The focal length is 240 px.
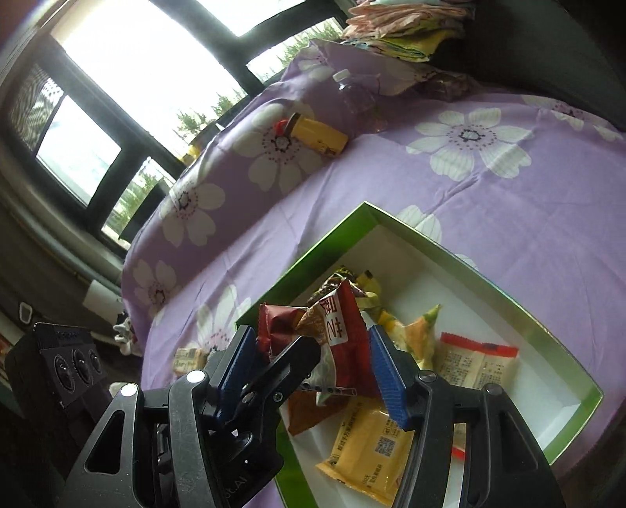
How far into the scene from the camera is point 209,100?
95.4 cm

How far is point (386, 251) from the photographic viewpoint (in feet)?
0.903

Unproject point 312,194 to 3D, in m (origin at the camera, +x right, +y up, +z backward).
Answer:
(0.003, 0.140, -0.446)

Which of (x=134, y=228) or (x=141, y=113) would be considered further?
(x=134, y=228)

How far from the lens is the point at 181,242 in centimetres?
59.9

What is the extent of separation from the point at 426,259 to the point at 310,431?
0.204 meters

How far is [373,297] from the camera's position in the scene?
199 millimetres

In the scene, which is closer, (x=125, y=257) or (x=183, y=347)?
(x=183, y=347)

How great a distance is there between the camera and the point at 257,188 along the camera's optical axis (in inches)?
22.07

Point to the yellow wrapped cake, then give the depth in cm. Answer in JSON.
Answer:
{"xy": [367, 445], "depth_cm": 13.9}

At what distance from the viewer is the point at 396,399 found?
0.071 m

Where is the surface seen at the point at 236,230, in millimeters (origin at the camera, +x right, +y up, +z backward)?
(-188, 94, -582)

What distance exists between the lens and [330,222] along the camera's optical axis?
0.372m

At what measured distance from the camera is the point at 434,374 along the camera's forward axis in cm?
7.3

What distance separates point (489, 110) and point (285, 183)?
49.7 centimetres

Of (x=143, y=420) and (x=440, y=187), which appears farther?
(x=440, y=187)

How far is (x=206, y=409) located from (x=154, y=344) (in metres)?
0.634

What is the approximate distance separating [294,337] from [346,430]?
10.0 centimetres
